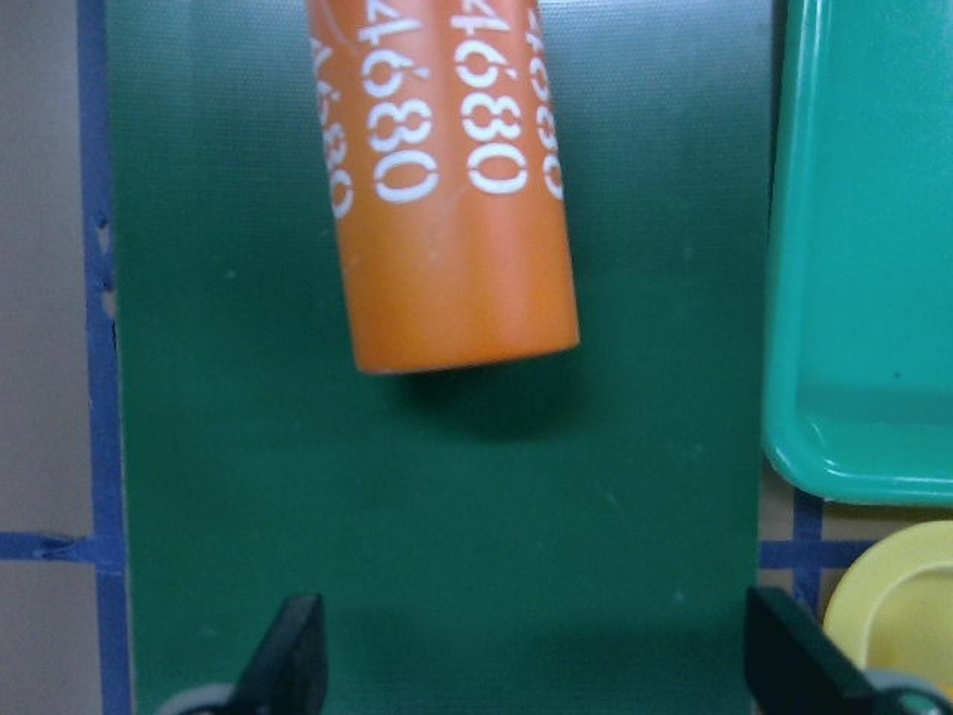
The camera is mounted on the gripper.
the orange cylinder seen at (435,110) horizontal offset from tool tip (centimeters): 1.9 to the left
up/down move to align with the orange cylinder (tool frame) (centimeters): 10.3 up
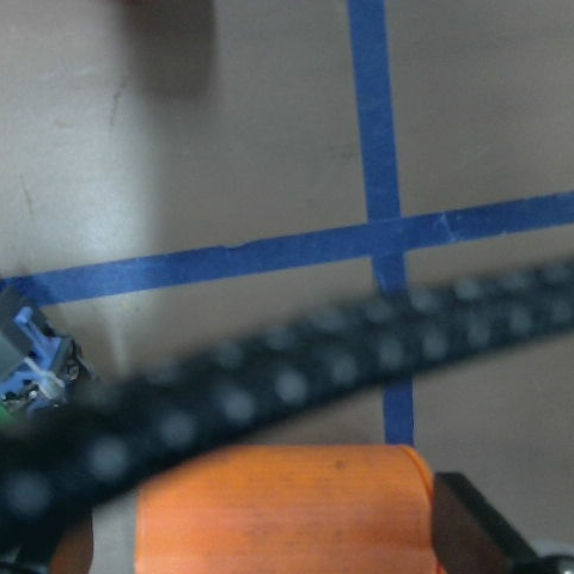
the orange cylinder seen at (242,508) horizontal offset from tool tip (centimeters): 0.5 to the left
